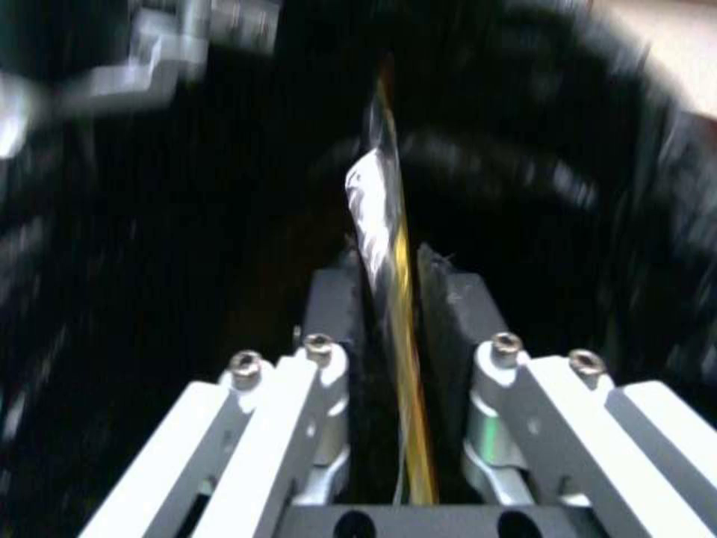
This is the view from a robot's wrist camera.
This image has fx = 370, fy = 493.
What is the distance between the camera and the point at 602,36? Tell me briefly.
Approximately 0.136m.

Are the camera and the point at 572,72 separated by more than 0.06m?
yes

Say the depth of the point at 582,28. Tell me briefly.
Approximately 0.138m.

How far does the point at 688,37 lie from the point of view of this shot? Tell me briefly.
It's about 0.758m away.

